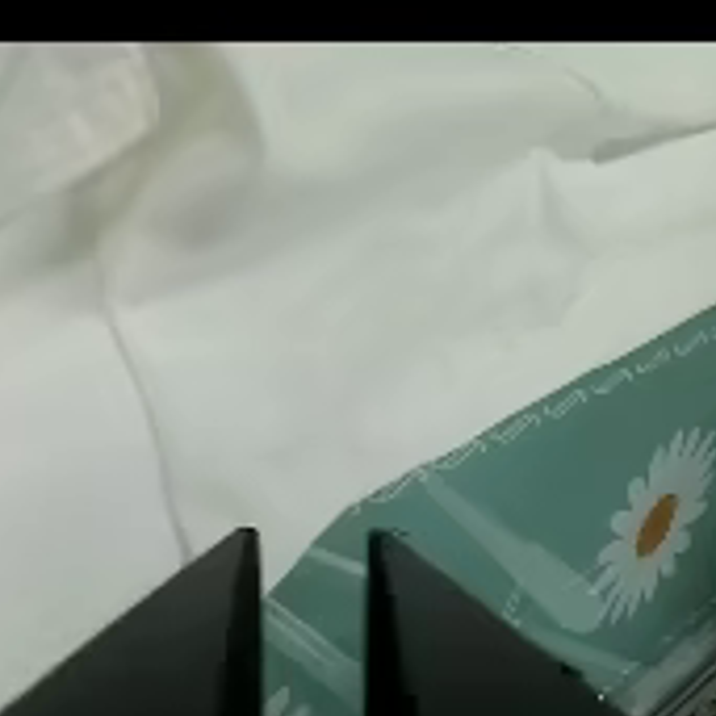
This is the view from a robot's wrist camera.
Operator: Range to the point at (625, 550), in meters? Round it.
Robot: 0.54
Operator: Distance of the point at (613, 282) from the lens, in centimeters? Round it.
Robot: 43
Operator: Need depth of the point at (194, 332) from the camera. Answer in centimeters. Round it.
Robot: 28
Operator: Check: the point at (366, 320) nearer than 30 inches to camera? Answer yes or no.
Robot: yes
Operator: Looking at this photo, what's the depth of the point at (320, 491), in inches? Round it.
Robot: 13
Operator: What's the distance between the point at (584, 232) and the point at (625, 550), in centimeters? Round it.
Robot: 22
